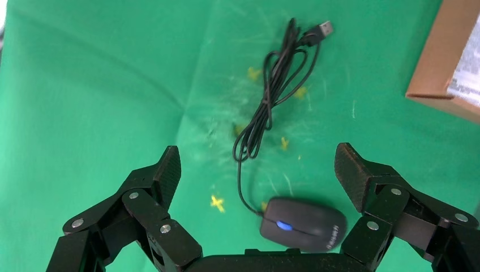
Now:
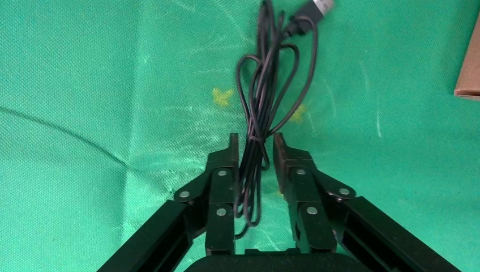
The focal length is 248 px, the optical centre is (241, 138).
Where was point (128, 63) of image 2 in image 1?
[198, 42]
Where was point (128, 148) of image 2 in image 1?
[187, 98]
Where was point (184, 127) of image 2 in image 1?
[226, 90]
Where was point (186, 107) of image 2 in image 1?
[229, 77]
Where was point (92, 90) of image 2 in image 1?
[172, 56]
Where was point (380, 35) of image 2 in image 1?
[361, 49]
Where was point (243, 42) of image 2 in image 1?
[273, 40]
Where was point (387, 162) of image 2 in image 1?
[356, 136]
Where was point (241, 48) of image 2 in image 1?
[271, 43]
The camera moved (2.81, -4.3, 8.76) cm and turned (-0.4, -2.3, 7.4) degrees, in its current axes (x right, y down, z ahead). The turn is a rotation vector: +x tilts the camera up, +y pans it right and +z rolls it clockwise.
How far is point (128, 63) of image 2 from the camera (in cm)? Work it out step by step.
Same point in image 1: (198, 42)
Lens distortion: small
Without the rotation = (198, 42) rotated by (0.4, 2.3, -7.4) degrees = (196, 46)
Disparity in x = 196 - 128 = 68 px
Pixels from centre = 196 - 241 = -45 px
Depth = (focal length × move right - pixels from centre × move ahead) / disparity = (248 × 2.81 - (-45) × 8.76) / 68 = (696.88 - (-394.2)) / 68 = 1091.08 / 68 = 16.0 cm
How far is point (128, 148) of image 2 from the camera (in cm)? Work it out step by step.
Same point in image 1: (187, 98)
Lens distortion: small
Without the rotation = (187, 98) rotated by (0.4, 2.3, -7.4) degrees = (193, 103)
Disparity in x = 193 - 128 = 65 px
Pixels from centre = 193 - 241 = -48 px
Depth = (focal length × move right - pixels from centre × move ahead) / disparity = (248 × 2.81 - (-48) × 8.76) / 65 = (696.88 - (-420.48)) / 65 = 1117.36 / 65 = 17.2 cm
